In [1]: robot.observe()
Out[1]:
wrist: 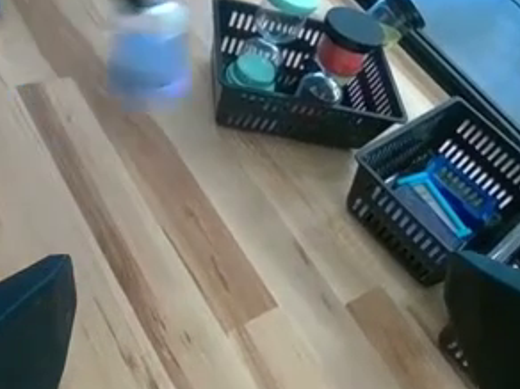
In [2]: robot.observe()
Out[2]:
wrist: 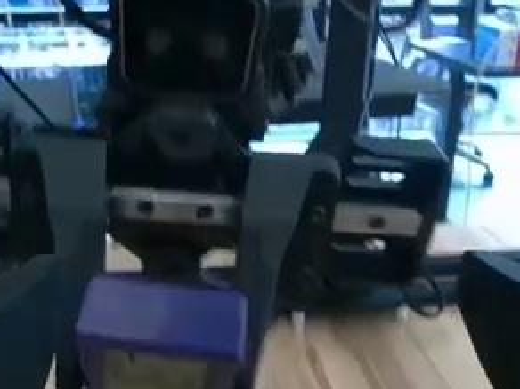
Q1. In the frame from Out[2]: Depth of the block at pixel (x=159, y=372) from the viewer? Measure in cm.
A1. 12.1

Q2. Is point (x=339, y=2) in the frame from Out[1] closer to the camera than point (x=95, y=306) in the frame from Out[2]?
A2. No.

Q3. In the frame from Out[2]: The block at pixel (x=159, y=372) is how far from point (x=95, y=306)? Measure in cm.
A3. 1.9

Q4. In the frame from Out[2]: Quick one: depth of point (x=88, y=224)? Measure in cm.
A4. 16.3

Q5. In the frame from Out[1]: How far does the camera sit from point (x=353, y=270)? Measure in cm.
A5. 41.9

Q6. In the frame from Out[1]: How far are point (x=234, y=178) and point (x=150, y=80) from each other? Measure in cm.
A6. 16.1

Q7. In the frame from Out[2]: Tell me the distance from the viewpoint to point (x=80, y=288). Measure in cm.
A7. 15.0

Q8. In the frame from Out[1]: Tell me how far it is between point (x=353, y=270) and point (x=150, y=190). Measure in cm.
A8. 15.5

